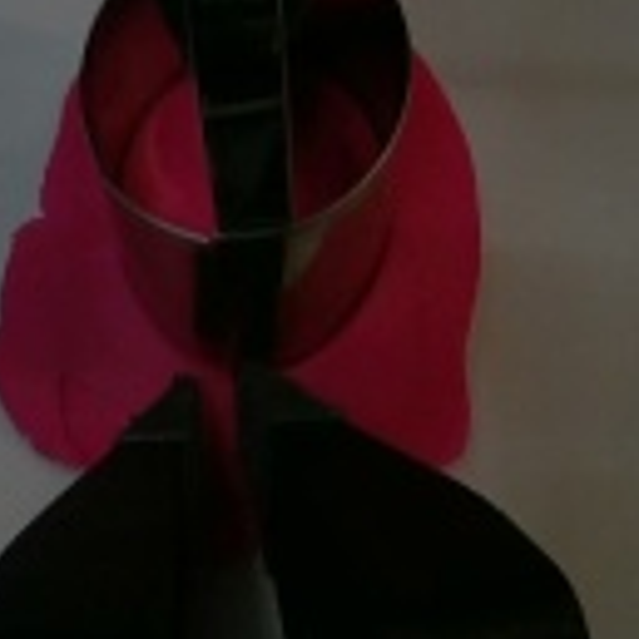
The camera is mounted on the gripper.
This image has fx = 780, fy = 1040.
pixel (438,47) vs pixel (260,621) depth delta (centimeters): 5.7
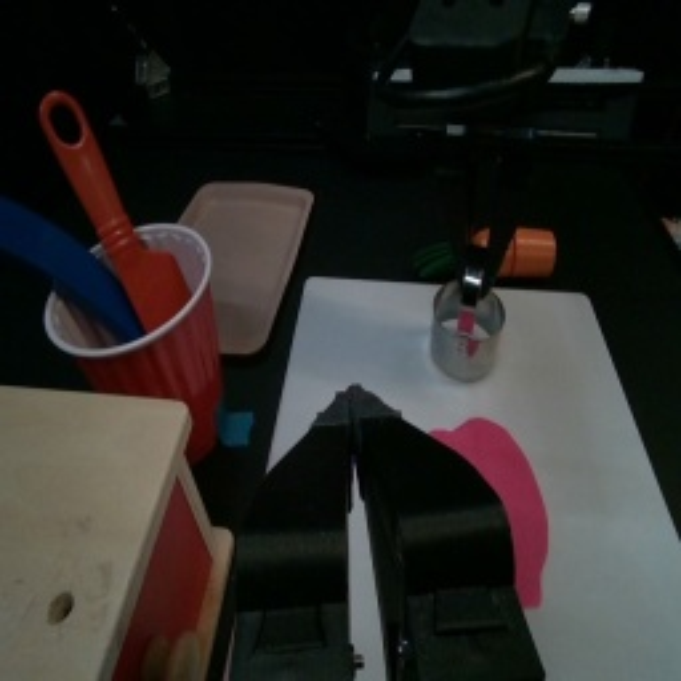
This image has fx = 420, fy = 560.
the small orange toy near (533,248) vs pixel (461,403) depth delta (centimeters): 6.5
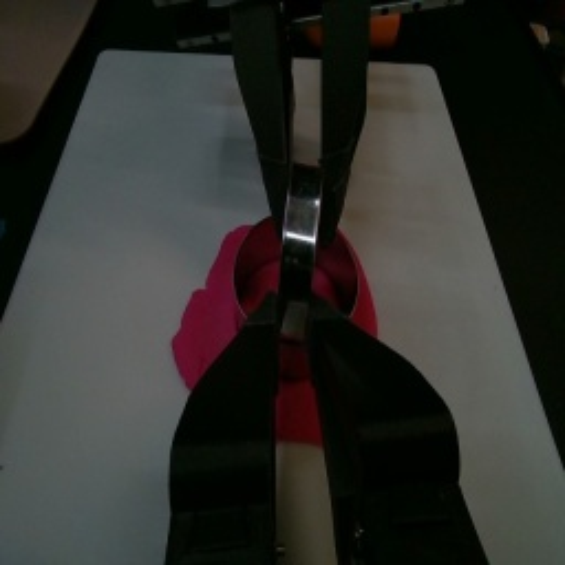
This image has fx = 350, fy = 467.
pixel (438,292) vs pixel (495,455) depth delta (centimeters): 2.7
